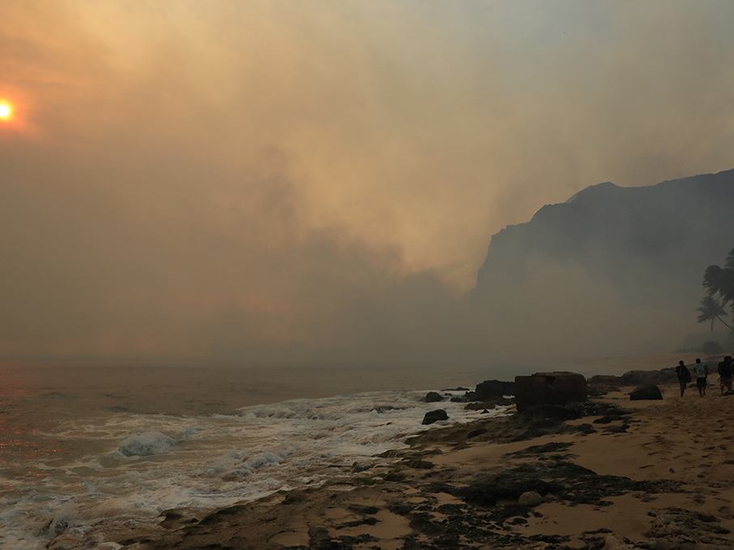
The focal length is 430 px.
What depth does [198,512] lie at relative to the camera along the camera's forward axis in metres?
8.17

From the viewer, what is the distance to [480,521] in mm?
6290

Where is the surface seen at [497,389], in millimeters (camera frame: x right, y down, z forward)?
(8752, 7732, 29175)

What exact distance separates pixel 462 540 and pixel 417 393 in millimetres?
29507

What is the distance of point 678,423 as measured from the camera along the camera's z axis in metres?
11.5

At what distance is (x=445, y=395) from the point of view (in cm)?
3254

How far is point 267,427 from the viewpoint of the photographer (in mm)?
21567

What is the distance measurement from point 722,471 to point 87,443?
65.1ft

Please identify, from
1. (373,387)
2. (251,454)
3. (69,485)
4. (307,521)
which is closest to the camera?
(307,521)

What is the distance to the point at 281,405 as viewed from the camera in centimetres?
3094

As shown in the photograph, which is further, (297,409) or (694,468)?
(297,409)

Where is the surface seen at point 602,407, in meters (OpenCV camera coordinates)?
(8.46, 4.79, 15.68)

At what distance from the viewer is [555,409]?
14957 millimetres

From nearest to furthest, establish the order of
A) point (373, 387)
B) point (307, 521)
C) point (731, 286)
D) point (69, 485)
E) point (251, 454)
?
point (307, 521) → point (69, 485) → point (251, 454) → point (373, 387) → point (731, 286)

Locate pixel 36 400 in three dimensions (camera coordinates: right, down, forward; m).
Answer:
(-25.46, 9.69, 33.16)

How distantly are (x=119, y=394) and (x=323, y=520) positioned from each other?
3982cm

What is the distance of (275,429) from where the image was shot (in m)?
20.8

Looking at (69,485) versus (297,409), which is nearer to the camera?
(69,485)

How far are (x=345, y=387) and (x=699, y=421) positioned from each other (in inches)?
1680

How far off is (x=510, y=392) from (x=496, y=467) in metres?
23.6

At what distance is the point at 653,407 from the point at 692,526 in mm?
12448

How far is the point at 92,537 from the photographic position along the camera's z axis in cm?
720

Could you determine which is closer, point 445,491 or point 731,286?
point 445,491
